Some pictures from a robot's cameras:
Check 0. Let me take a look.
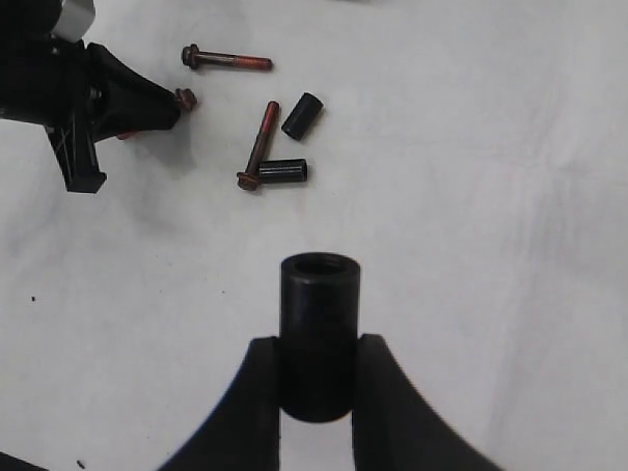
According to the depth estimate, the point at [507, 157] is 0.36 meters from the camera.
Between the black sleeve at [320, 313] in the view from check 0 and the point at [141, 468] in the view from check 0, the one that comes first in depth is the black sleeve at [320, 313] in the view from check 0.
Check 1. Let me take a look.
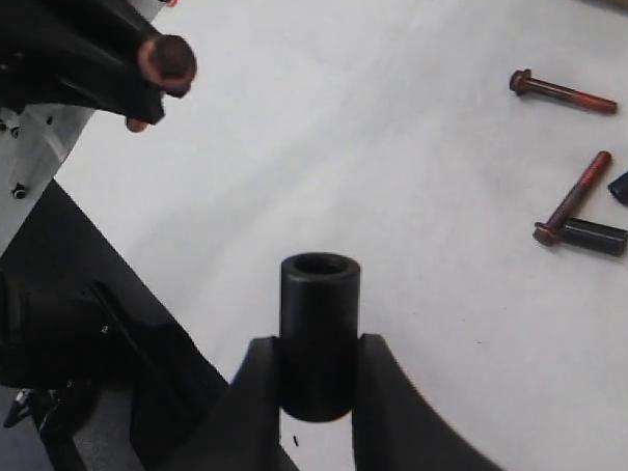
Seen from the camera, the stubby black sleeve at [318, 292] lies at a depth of 0.11 meters.
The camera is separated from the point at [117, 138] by 0.68 meters.
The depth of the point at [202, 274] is 0.53 meters.
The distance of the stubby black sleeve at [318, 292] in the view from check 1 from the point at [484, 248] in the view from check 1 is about 0.30 meters.
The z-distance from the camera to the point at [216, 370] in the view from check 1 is 0.48 meters.
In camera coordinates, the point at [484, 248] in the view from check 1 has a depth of 0.38 meters.
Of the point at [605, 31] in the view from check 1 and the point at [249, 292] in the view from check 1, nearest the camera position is the point at [605, 31] in the view from check 1.
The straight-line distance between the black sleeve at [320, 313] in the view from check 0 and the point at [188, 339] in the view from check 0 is 0.31 meters.
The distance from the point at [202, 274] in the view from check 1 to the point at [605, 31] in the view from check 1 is 0.41 meters.
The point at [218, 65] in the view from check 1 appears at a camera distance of 0.61 meters.
